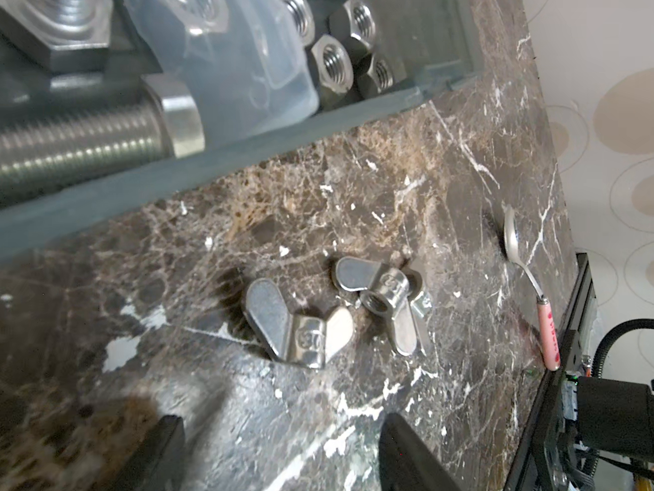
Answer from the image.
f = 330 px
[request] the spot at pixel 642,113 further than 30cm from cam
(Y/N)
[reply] Y
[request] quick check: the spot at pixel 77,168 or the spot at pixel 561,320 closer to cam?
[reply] the spot at pixel 77,168
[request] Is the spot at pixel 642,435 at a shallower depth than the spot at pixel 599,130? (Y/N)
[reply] Y
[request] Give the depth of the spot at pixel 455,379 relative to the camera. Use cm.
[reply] 23.2cm
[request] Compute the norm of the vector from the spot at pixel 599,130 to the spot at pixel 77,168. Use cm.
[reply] 68.4cm
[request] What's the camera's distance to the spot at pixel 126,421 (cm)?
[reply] 8.7cm
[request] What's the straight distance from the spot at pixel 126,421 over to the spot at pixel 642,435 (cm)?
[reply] 42.3cm
